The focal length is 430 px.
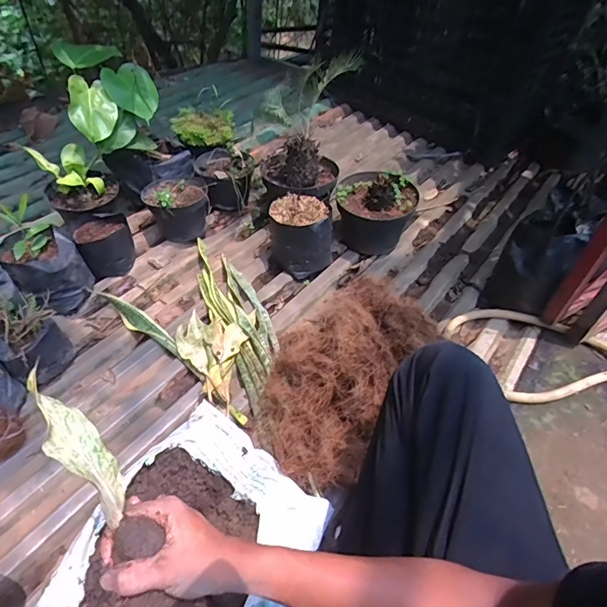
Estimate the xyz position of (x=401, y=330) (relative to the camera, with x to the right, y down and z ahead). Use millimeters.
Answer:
(187, 51, 815)

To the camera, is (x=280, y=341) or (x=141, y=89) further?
(x=141, y=89)

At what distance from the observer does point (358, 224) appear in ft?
3.54

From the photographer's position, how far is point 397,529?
1.555 ft

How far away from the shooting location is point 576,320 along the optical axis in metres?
0.98

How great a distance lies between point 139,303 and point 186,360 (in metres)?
0.24

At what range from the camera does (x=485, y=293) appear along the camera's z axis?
3.390ft

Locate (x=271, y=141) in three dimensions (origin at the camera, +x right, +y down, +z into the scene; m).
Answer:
(-0.115, -0.573, 1.515)

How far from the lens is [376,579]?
378 millimetres

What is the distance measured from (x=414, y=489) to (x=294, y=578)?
16.3 cm

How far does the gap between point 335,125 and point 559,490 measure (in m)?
1.45

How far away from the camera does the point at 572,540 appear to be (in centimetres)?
69.1

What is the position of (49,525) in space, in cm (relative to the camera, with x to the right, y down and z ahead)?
(-41.3, 36.0, 69.5)

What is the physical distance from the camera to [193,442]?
70.3 centimetres

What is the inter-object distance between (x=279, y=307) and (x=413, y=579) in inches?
27.89

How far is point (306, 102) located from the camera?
3.496 feet

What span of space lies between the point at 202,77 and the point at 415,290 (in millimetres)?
1394

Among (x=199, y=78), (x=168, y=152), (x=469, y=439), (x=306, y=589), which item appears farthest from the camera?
(x=199, y=78)

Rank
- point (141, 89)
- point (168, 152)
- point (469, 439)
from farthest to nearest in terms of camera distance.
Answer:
point (168, 152), point (141, 89), point (469, 439)

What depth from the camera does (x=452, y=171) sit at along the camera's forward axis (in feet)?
4.77

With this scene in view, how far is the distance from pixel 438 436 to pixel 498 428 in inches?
2.73

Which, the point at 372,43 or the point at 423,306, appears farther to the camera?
the point at 372,43
